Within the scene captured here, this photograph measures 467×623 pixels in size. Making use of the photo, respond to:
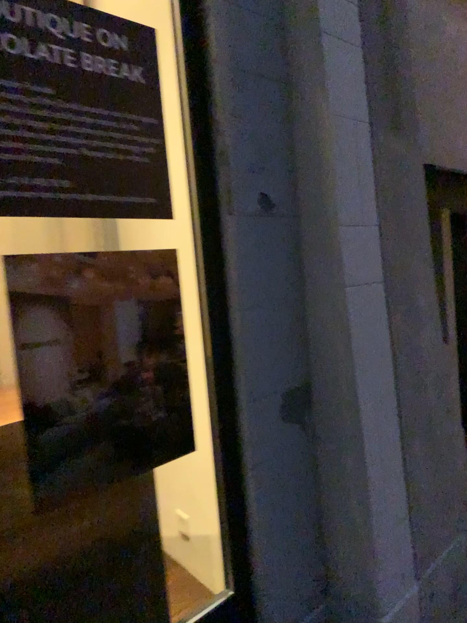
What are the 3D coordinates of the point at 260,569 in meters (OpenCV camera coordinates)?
(0.09, 0.85, 1.67)

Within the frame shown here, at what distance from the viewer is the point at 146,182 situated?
1.41 meters

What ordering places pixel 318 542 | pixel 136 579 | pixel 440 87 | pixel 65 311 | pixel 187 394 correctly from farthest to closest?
1. pixel 440 87
2. pixel 318 542
3. pixel 187 394
4. pixel 136 579
5. pixel 65 311

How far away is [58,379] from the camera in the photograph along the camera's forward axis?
123 centimetres

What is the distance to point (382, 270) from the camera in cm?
194

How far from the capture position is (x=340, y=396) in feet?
5.71

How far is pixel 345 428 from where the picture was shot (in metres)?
1.75

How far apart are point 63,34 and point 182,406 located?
105cm

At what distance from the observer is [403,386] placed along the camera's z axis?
204cm

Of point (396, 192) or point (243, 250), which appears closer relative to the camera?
point (243, 250)

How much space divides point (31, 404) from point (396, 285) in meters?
1.44

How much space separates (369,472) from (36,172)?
1423 millimetres

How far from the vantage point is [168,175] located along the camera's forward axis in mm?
1514

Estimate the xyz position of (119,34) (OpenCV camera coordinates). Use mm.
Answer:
(-298, -711, 1364)

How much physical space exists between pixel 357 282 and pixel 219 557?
1017 millimetres

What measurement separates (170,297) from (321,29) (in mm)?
1000

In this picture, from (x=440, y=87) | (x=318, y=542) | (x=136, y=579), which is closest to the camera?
(x=136, y=579)

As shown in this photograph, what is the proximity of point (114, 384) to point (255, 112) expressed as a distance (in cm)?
97

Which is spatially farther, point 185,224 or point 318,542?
point 318,542

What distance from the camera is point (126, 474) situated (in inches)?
54.6

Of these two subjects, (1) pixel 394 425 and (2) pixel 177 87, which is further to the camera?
(1) pixel 394 425

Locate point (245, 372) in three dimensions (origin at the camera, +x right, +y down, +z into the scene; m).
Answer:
(0.04, 0.21, 1.64)

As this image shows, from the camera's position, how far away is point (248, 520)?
1.66 meters
